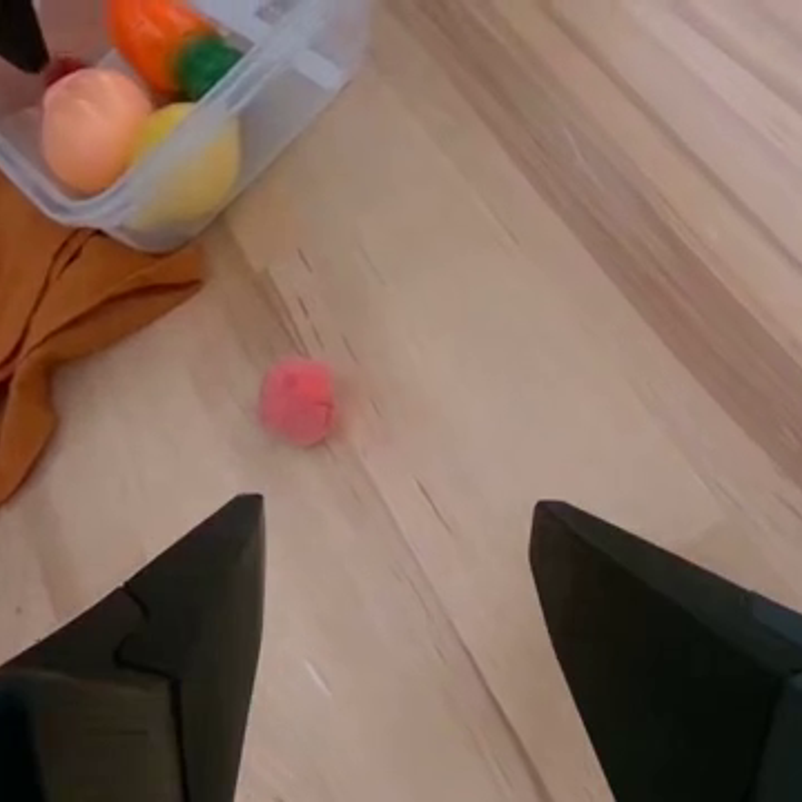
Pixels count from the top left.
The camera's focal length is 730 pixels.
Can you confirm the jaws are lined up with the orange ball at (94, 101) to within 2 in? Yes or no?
no
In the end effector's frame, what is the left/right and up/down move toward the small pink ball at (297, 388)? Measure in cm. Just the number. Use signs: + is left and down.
[+1.8, +2.9]
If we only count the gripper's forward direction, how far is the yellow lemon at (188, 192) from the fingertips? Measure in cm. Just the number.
20.6
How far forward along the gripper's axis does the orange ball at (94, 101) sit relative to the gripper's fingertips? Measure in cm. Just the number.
23.5
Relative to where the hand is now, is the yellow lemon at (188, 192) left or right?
left
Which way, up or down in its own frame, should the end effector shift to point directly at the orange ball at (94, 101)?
up
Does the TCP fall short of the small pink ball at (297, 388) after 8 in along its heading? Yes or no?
no
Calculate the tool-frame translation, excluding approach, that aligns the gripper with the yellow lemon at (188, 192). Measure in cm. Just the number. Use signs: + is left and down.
[+6.3, -3.4]
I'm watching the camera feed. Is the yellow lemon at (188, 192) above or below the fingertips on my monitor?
above
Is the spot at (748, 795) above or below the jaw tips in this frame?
below
